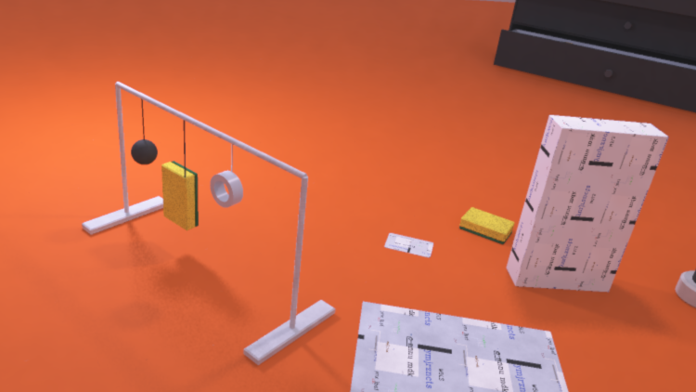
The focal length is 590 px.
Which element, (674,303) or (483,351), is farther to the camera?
(674,303)

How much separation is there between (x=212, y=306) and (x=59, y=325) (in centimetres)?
21.3

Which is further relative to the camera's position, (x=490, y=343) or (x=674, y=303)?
(x=674, y=303)

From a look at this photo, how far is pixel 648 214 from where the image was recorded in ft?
4.395

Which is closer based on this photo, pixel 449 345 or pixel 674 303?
pixel 449 345

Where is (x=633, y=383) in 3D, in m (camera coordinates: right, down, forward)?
(0.407, 0.267, 0.856)

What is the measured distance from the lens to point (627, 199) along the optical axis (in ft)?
3.150

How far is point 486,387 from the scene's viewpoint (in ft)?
2.672

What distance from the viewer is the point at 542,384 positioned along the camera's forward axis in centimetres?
83.3

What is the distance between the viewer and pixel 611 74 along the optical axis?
211.2cm

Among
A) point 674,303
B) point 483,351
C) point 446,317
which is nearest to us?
point 483,351

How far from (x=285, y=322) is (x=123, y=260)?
0.310 meters

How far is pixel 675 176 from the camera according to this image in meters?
1.553

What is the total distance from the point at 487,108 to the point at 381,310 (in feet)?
3.686

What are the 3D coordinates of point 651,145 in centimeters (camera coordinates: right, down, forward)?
(46.7, -7.8, 91.6)

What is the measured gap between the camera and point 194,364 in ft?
2.591

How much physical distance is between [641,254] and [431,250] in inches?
17.00

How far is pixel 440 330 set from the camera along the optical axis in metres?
0.909

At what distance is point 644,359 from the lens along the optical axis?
0.905 metres

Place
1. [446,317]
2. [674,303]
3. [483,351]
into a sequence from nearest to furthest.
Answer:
[483,351]
[446,317]
[674,303]

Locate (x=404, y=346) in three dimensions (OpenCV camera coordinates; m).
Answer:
(0.082, 0.219, 0.868)

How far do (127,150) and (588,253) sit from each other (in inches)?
38.95

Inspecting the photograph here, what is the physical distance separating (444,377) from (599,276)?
38.3cm
